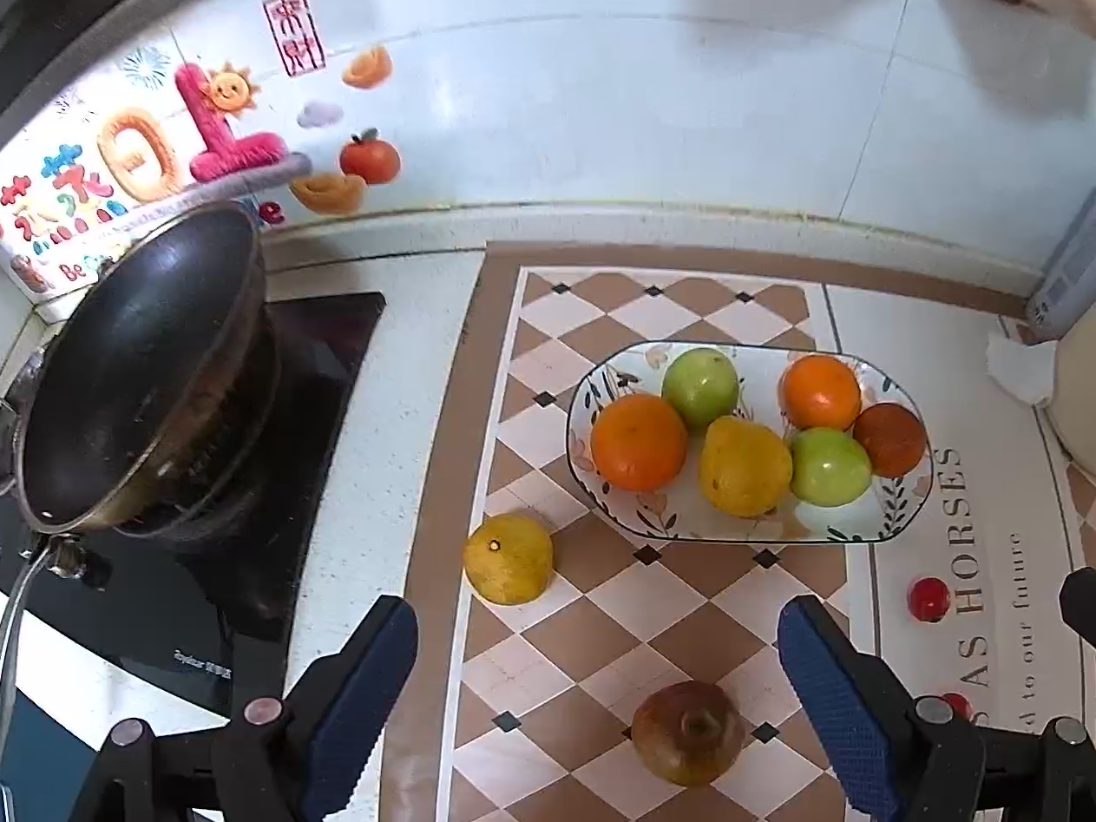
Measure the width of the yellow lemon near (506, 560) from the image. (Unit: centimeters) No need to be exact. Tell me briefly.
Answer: A grasp on the yellow lemon near (506, 560) requires a jaw opening of about 6 cm.
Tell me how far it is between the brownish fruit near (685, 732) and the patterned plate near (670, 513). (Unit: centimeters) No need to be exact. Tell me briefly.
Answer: The brownish fruit near (685, 732) and the patterned plate near (670, 513) are 15 cm apart.
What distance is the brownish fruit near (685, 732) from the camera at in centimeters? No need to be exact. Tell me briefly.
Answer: The range from the camera to the brownish fruit near (685, 732) is 25 cm.
